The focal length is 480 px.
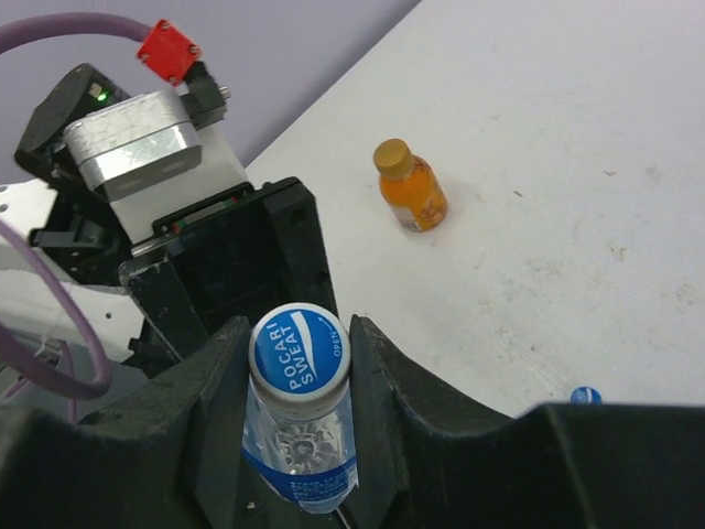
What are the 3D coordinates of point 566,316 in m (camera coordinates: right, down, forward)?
(0.208, 0.051, 0.487)

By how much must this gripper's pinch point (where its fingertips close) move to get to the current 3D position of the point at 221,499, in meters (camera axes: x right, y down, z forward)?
(-0.009, 0.030, -0.053)

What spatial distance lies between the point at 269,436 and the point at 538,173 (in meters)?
0.512

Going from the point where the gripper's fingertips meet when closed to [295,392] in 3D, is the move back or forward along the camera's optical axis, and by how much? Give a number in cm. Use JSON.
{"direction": "back", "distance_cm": 2.3}

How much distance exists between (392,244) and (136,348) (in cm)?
32.6

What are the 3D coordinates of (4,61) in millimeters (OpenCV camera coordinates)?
(-423, -248, 538)

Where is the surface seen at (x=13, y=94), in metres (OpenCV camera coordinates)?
(-0.429, -0.216, 0.562)

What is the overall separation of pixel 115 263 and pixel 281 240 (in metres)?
0.159

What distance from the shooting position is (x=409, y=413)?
0.246 feet

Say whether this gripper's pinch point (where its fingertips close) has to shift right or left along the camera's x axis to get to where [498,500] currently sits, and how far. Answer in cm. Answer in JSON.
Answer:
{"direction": "right", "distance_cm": 3.0}

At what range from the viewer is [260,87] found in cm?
75.5

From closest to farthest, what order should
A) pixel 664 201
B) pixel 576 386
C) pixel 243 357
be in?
pixel 243 357
pixel 576 386
pixel 664 201

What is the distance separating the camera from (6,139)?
1.920ft

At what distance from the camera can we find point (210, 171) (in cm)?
20.4

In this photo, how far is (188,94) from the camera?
0.564ft

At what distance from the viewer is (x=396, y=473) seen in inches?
2.86

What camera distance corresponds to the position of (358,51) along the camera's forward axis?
820mm

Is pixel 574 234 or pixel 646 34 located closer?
pixel 574 234

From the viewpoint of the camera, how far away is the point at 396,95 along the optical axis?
2.402 feet

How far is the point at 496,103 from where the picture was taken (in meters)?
0.646

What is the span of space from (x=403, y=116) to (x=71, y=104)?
0.548 metres

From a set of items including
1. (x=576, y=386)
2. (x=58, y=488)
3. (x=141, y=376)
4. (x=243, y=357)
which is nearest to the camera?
(x=58, y=488)

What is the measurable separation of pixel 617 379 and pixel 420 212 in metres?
0.255

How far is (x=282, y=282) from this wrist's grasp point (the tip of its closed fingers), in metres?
0.093

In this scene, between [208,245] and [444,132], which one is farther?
[444,132]

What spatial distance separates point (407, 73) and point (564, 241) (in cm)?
37.7

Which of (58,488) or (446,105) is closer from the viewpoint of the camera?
(58,488)
